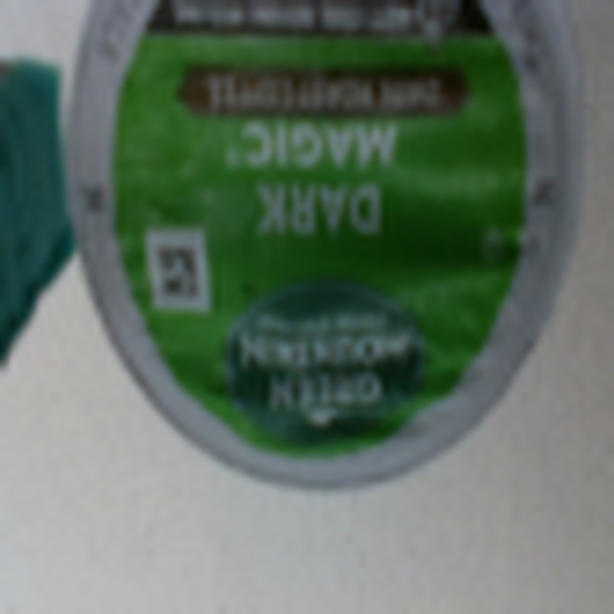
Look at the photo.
**What is the depth value of the surface at (105,84)?
[A] 86 mm
[B] 139 mm**
A

